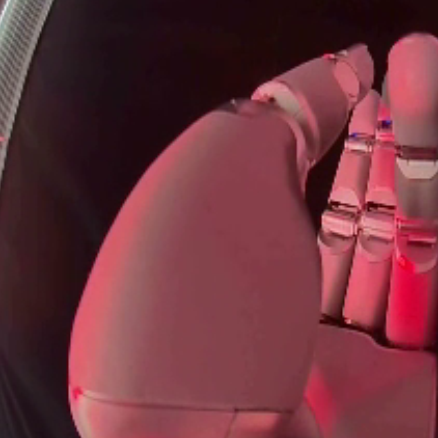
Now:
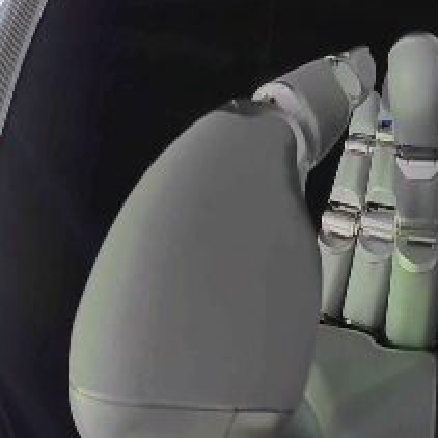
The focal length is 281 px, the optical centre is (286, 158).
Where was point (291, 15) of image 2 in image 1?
[299, 0]
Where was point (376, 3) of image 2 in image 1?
out of view
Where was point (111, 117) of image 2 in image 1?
[121, 110]
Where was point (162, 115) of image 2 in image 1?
[173, 104]
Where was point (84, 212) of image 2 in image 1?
[96, 205]
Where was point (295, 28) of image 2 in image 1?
[303, 12]
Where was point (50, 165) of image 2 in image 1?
[62, 161]
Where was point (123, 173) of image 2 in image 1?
[135, 164]
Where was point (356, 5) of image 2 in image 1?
out of view
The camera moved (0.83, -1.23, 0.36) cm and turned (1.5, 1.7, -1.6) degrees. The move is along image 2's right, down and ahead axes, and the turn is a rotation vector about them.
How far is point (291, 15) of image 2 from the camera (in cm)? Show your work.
Same point in image 1: (299, 0)
Lens distortion: too large to triangulate
Depth ≈ 65.2 cm
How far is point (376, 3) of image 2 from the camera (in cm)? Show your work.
Same point in image 1: out of view, so can't triangulate
Depth ≈ 61.2 cm
